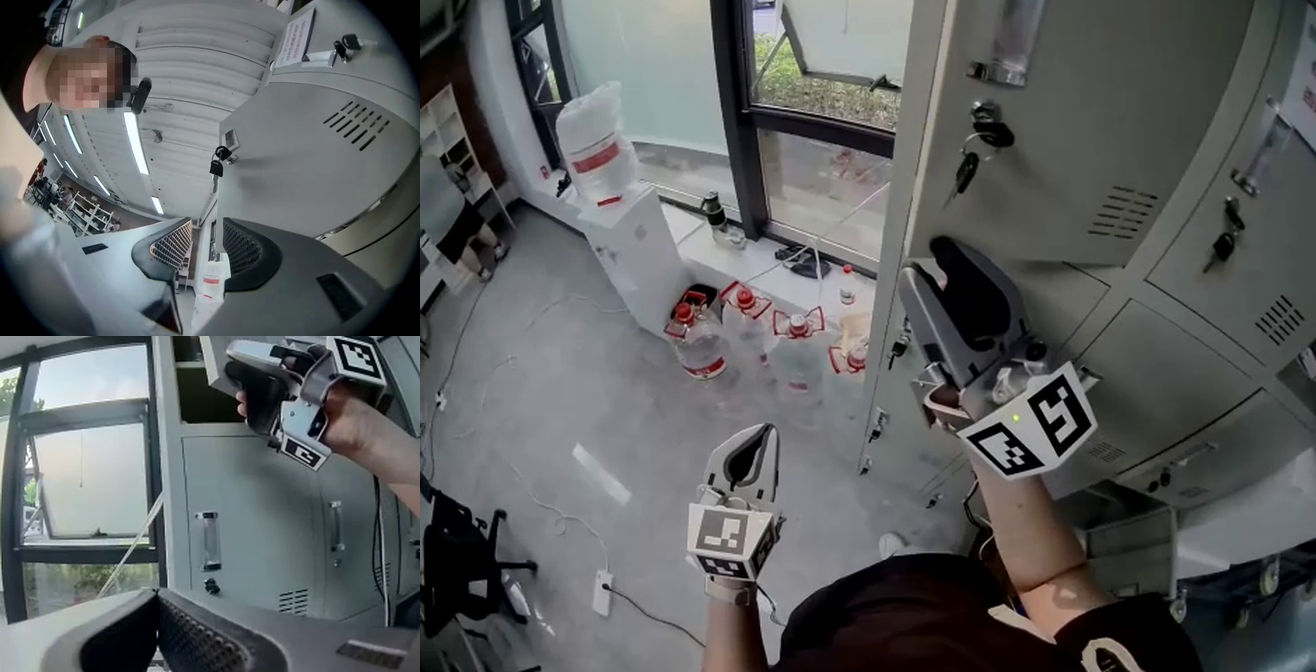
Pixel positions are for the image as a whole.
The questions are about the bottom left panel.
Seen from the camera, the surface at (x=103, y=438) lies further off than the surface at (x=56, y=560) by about 17.4 centimetres.
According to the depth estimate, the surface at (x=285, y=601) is 40.5 centimetres from the camera.
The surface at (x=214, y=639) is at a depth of 7.2 centimetres.
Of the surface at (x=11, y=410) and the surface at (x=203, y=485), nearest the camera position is the surface at (x=203, y=485).
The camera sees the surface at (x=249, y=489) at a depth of 40.4 centimetres.
